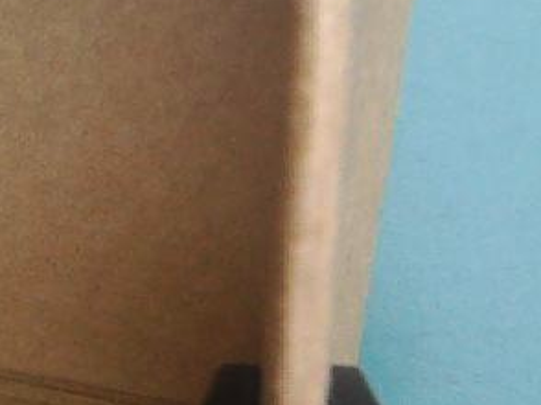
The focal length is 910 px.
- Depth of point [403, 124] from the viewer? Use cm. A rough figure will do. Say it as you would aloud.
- thirty centimetres
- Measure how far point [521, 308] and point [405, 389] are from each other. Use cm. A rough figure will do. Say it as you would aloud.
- five centimetres
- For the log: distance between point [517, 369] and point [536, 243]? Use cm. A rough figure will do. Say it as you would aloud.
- four centimetres
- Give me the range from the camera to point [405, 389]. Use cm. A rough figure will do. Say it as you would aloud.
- twenty-nine centimetres
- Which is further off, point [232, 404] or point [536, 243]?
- point [536, 243]
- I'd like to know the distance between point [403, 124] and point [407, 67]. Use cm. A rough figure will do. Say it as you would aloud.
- two centimetres
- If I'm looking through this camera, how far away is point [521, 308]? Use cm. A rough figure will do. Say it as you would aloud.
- twenty-nine centimetres
